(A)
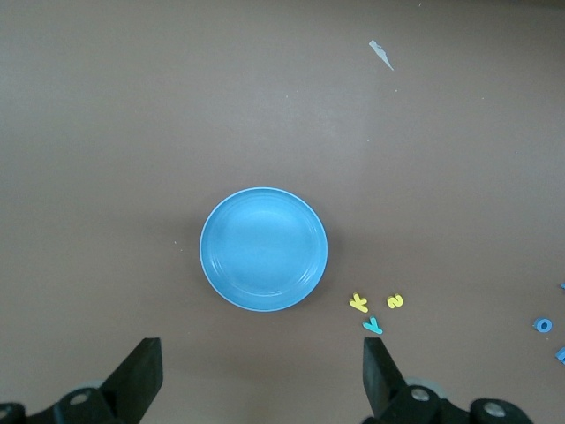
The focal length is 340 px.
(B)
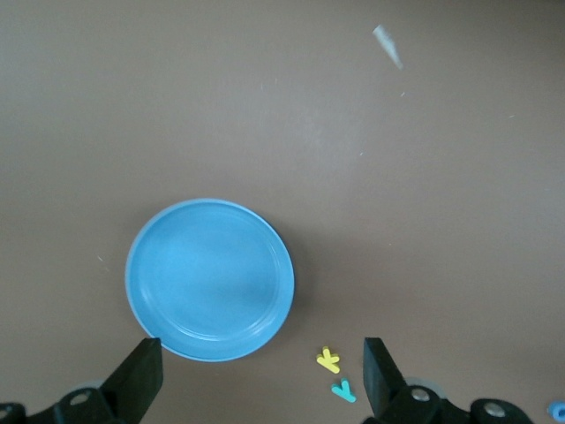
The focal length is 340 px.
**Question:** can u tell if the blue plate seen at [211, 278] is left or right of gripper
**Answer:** left

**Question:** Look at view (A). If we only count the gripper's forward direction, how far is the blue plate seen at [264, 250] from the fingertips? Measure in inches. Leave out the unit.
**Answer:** 15.2

